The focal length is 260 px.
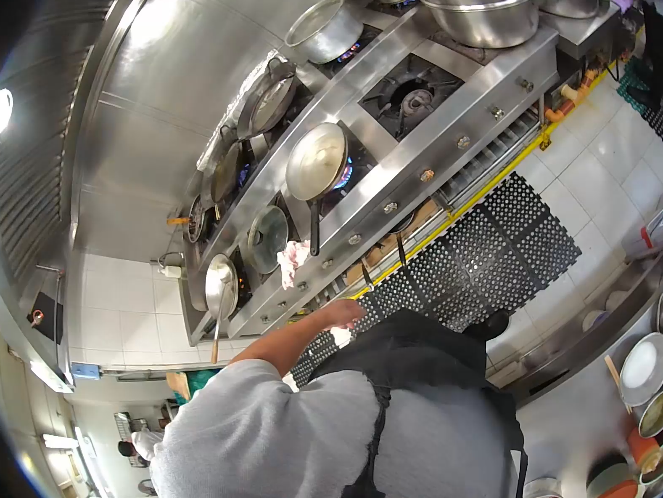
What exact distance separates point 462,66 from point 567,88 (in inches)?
29.30

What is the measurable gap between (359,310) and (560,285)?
1.065 meters

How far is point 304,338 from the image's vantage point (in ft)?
1.649

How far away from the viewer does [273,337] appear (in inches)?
16.88

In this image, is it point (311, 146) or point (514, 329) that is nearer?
point (311, 146)

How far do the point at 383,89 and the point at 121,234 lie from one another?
2.040 metres

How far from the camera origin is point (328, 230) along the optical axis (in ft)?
2.956

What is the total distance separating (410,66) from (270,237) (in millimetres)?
901

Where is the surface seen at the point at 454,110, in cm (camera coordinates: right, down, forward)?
(38.3, -44.0, 66.5)

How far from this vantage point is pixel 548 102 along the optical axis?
0.790 m

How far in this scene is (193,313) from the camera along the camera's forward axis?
5.743 feet

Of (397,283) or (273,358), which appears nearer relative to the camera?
(273,358)

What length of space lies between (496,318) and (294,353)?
1116mm

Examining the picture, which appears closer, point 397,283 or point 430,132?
point 430,132

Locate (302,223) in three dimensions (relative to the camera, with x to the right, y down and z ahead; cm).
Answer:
(-12.3, -10.7, 107.4)

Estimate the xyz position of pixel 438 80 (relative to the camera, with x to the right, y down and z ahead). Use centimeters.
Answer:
(34.4, -56.4, 67.3)

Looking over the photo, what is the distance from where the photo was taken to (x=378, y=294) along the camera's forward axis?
1603 millimetres

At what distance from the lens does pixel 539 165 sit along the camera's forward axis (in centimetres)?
100.3

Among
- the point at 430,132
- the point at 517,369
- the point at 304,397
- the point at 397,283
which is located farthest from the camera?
the point at 397,283

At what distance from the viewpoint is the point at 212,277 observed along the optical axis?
4.272ft

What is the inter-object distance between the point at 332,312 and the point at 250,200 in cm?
90.4

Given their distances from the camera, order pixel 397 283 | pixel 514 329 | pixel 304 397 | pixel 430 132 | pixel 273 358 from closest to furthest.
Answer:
1. pixel 304 397
2. pixel 273 358
3. pixel 430 132
4. pixel 514 329
5. pixel 397 283

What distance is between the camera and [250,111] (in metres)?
1.076
